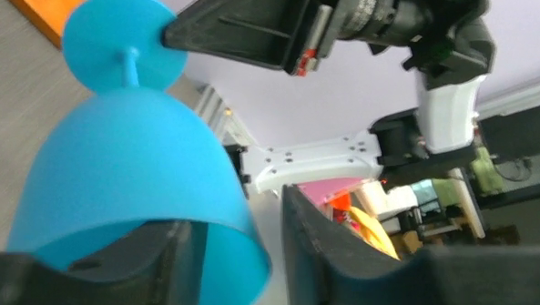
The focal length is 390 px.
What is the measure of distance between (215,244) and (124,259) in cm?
8.0

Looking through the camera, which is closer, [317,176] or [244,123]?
[317,176]

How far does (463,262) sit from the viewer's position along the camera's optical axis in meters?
0.035

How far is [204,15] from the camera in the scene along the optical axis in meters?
0.231

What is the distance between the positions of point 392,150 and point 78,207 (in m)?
0.502

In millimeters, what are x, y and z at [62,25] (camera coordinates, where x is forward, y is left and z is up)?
(527, 291, 177)

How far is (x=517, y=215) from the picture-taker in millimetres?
4086

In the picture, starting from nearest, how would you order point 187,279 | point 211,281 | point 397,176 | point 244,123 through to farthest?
1. point 187,279
2. point 211,281
3. point 397,176
4. point 244,123

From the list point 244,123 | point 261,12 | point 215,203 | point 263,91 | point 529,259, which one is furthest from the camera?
point 244,123

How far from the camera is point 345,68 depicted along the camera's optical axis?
0.809 metres

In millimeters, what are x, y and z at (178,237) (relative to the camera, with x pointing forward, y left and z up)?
(91, 21, -20)

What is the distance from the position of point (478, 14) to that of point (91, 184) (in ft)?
1.014

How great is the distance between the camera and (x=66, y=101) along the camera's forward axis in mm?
521

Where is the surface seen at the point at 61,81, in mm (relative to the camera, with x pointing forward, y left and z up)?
(523, 288, 98)

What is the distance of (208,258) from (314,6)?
0.548 ft

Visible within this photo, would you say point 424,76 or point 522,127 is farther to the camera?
point 522,127

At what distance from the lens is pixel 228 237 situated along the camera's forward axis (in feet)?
0.492

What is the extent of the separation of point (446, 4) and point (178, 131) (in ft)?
0.840

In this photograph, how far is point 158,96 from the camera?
158 millimetres

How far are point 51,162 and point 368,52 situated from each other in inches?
29.06

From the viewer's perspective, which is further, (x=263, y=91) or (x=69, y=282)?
(x=263, y=91)

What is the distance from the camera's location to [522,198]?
13.463ft

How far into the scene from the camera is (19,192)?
1.398 ft
